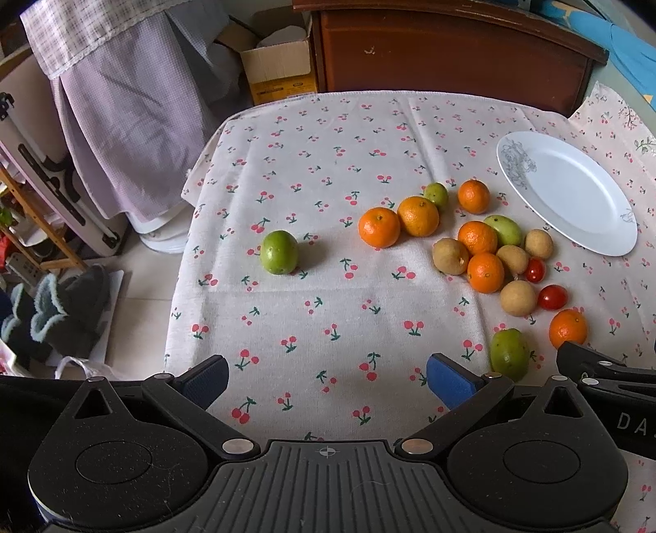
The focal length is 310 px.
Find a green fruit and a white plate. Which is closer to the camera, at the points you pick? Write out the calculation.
Green fruit: at (279, 252), depth ~ 22.0 cm
White plate: at (559, 182), depth ~ 27.3 cm
Comparison: 22.0 < 27.3
Answer: green fruit
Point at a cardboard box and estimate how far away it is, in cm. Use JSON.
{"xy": [279, 71], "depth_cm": 45.9}
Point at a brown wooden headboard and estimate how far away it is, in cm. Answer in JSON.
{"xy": [472, 47], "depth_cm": 30.1}
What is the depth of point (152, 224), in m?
0.616
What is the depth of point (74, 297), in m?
0.523
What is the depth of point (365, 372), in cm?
19.3
